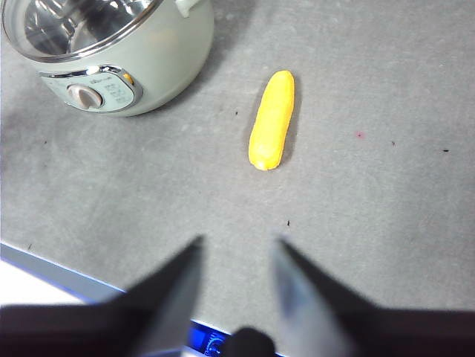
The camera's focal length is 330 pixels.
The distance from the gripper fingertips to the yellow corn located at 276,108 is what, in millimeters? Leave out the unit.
301

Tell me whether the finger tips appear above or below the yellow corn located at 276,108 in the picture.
below

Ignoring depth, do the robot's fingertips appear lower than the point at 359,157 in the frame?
yes

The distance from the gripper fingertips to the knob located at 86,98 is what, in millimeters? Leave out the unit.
356

